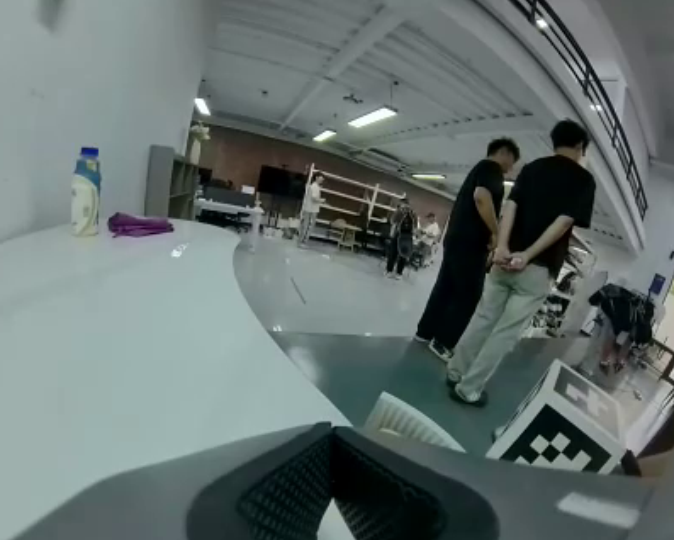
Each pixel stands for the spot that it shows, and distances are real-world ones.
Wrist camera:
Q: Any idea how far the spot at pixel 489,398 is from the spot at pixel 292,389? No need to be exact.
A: 1.9 m
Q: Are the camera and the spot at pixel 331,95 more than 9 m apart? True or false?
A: false
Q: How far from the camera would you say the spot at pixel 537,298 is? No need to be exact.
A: 1.2 m
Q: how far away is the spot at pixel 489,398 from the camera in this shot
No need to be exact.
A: 1.5 m
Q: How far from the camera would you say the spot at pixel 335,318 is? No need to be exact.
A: 2.6 m
